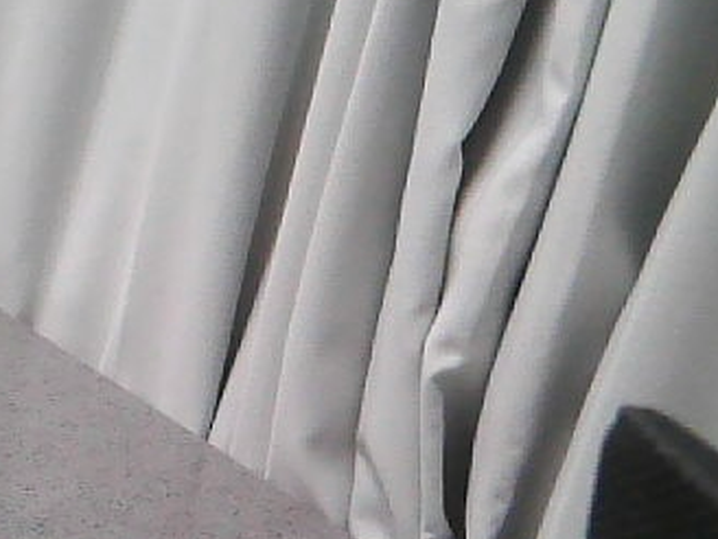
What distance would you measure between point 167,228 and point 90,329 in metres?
0.122

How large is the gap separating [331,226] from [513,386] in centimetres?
14.2

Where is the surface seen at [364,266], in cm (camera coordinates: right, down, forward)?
(0.3, -0.2, 66.1)

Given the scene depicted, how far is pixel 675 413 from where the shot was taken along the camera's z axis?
0.572 m

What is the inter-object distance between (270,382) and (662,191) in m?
0.276

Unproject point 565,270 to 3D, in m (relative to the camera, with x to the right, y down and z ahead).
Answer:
(0.107, 0.000, 0.574)

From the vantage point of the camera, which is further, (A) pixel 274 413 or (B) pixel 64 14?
(B) pixel 64 14

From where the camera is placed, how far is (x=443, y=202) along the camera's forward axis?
1.979 ft

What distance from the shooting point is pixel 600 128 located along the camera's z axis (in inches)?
21.92

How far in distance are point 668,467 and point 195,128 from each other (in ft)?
2.089

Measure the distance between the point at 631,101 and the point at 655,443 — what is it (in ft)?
1.526

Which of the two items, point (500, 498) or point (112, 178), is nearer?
point (500, 498)

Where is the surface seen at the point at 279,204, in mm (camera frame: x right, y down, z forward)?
(-54, -44, 726)

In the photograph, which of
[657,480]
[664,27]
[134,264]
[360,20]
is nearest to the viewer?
[657,480]

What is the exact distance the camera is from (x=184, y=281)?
73.6 cm

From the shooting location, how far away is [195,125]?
71.6 centimetres

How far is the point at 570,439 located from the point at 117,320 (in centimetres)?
34.5

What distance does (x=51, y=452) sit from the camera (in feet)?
2.184

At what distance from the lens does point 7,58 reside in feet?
2.666

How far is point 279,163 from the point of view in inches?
28.45

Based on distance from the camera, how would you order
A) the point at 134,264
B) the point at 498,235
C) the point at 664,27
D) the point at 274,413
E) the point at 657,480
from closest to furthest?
the point at 657,480, the point at 664,27, the point at 498,235, the point at 274,413, the point at 134,264

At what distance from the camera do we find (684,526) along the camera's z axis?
0.102m

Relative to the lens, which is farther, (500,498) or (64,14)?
(64,14)
